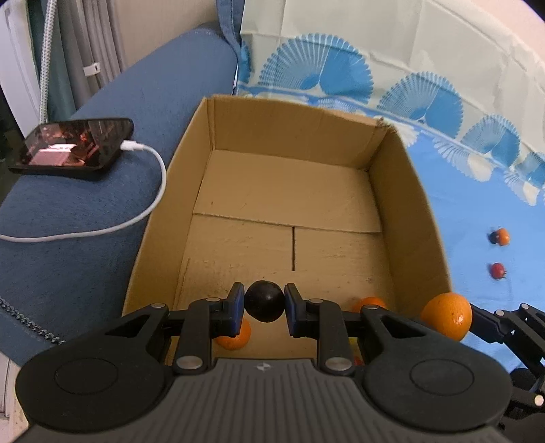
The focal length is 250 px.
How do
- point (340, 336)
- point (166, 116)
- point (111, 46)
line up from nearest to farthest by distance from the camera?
1. point (340, 336)
2. point (166, 116)
3. point (111, 46)

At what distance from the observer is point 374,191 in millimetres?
381

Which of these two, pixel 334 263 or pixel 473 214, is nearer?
pixel 334 263

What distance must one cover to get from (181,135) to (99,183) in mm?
128

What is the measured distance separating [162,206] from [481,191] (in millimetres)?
701

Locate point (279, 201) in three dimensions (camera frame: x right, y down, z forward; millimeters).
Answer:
(19, -37, 361)

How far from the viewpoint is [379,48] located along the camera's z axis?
0.44 meters

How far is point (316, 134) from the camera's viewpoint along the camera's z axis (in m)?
0.36

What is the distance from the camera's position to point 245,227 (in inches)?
13.09

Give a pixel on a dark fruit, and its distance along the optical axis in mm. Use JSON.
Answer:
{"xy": [264, 306], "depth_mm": 133}

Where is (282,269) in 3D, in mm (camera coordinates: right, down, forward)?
(20, 52, 308)

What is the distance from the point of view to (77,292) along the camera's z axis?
15.4cm

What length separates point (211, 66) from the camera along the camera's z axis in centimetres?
39.2

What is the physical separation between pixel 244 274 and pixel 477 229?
1.622ft

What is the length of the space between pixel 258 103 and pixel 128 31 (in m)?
0.76

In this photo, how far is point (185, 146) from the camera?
0.27 m

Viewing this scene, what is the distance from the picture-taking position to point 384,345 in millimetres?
65

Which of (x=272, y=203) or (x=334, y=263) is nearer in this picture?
(x=334, y=263)
